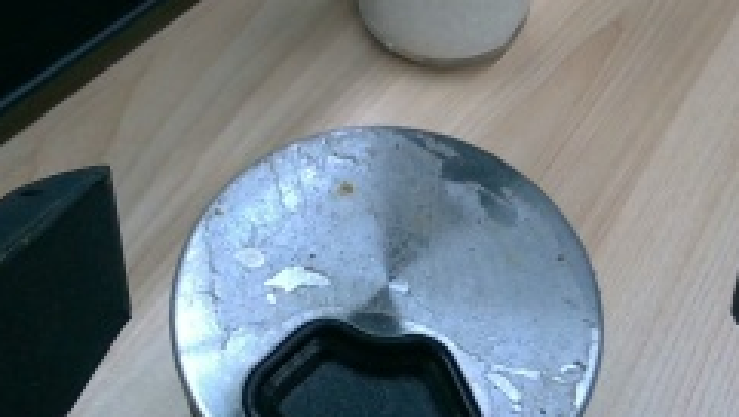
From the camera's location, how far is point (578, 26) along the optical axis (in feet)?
0.904

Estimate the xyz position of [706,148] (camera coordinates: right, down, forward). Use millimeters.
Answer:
(121, -22, 236)

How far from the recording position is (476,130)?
0.235 meters

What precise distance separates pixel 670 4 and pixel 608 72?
0.061 m

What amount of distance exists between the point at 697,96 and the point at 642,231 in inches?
2.99

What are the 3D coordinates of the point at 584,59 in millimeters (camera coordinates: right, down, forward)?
(86, -59, 263)

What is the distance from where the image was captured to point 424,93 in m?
0.245

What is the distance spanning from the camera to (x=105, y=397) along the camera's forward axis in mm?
172

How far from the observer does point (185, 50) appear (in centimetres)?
25.1

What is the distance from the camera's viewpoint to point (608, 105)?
0.810 ft

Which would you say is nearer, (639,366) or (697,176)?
(639,366)

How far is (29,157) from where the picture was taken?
21.4cm

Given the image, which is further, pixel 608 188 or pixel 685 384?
pixel 608 188

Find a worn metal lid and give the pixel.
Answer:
(387,317)

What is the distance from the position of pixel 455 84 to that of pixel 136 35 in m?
0.122

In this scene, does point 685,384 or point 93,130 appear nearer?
point 685,384

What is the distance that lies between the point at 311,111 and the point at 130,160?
0.063 meters

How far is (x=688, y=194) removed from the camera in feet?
0.729
